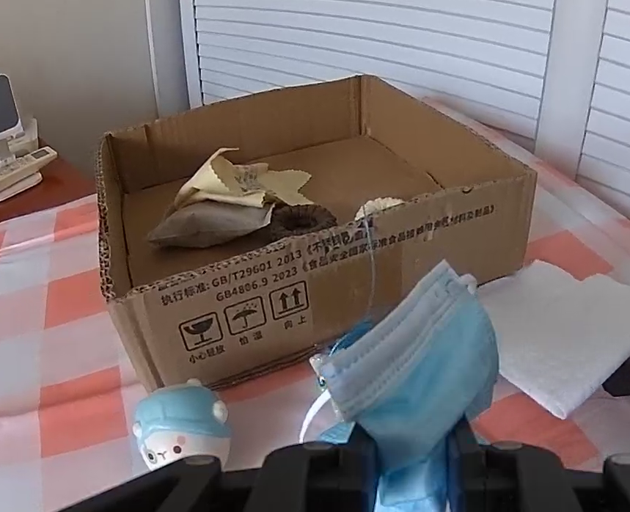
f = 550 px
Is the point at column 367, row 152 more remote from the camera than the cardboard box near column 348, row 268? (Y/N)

Y

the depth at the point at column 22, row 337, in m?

about 0.341m

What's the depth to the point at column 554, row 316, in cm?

about 29.8cm

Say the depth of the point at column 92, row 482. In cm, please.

about 24.9cm

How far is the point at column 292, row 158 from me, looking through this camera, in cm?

about 49.9cm

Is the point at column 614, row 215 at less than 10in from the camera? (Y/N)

N

